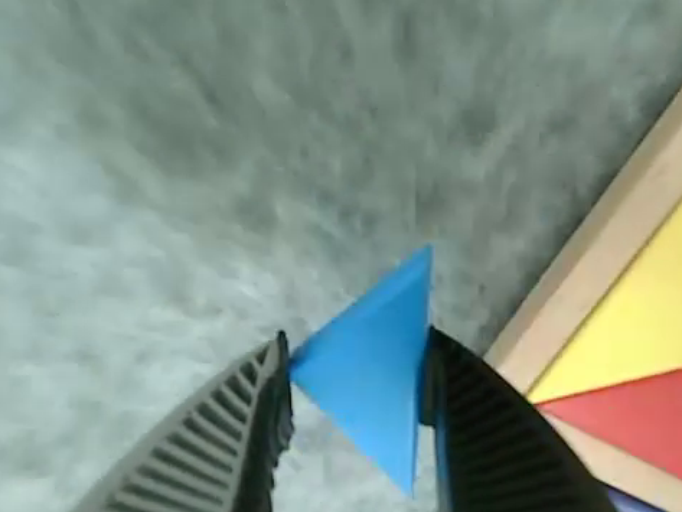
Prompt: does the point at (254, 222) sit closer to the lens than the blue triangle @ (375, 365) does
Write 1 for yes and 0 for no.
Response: 0

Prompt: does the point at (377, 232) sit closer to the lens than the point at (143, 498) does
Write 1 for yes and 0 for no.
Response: 0

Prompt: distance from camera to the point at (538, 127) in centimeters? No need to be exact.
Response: approximately 14 centimetres

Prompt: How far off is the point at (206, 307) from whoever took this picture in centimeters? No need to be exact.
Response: approximately 16 centimetres

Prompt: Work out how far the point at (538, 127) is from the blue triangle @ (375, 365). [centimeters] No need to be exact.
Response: approximately 6 centimetres

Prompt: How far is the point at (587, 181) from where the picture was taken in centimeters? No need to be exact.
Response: approximately 14 centimetres

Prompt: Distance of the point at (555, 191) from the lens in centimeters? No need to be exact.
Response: approximately 14 centimetres

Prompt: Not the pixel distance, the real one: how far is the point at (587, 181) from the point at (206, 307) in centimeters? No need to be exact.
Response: approximately 9 centimetres

